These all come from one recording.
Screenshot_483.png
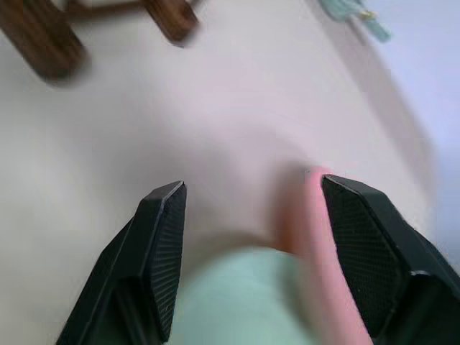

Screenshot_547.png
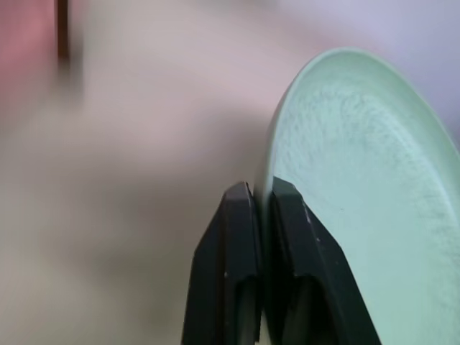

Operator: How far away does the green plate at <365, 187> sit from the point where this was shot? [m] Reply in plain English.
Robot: The green plate at <365, 187> sits about 0.154 m away.
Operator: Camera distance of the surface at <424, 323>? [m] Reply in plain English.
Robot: Somewhere near 0.149 m.
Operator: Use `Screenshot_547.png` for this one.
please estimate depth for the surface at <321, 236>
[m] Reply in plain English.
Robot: Close to 0.068 m.
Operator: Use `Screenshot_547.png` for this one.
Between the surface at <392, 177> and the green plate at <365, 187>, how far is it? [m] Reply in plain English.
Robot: I get 0.032 m.
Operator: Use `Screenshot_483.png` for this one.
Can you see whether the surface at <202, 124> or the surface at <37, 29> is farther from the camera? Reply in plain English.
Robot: The surface at <202, 124> is the farther one.
